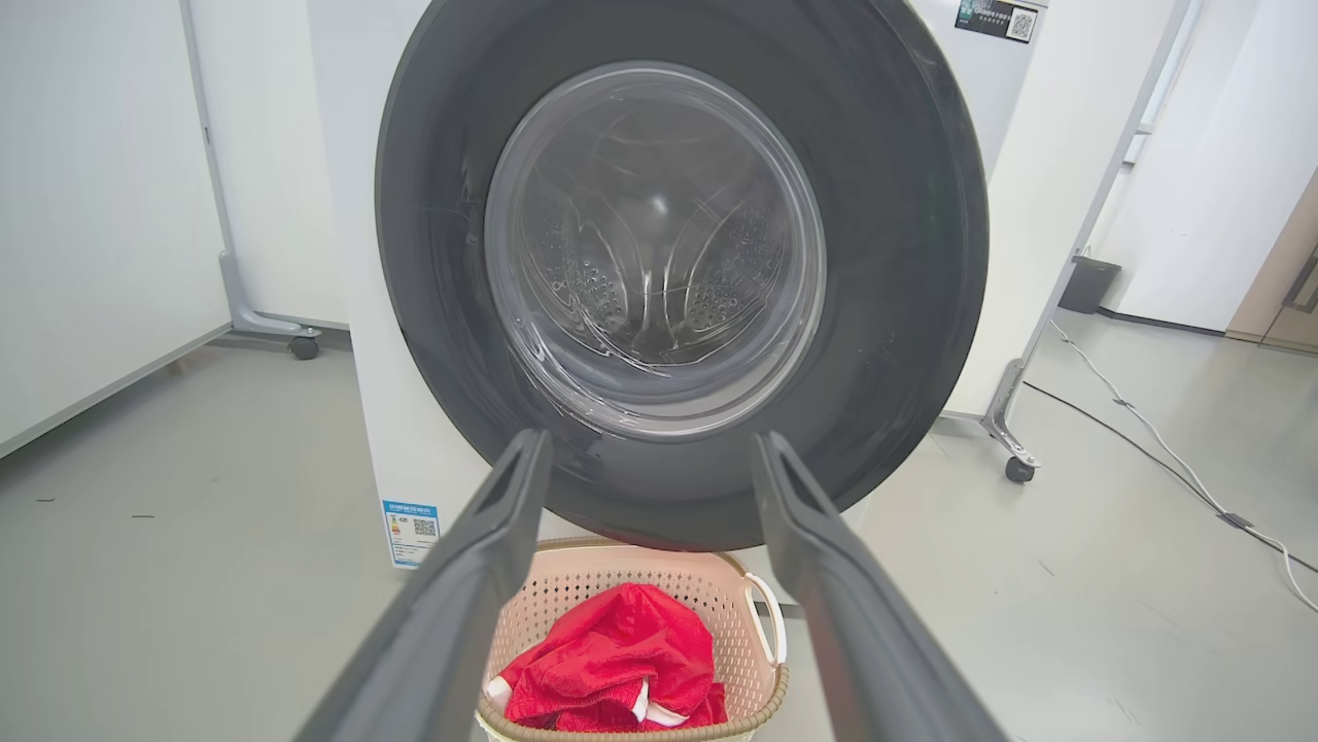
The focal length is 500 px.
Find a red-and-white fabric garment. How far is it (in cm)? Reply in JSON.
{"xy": [615, 676], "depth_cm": 40.9}
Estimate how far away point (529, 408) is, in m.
0.449
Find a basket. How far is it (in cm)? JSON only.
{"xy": [579, 565], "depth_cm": 50.0}
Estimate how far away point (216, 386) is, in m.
0.835
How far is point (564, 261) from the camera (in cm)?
45.1
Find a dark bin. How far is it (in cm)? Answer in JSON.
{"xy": [1096, 274], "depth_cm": 227.8}
